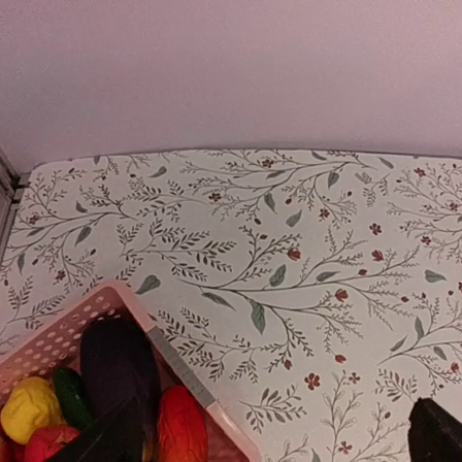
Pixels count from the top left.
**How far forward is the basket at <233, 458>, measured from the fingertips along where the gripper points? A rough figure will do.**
It's 11 cm.

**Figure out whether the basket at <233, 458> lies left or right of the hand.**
It's left for the basket at <233, 458>.

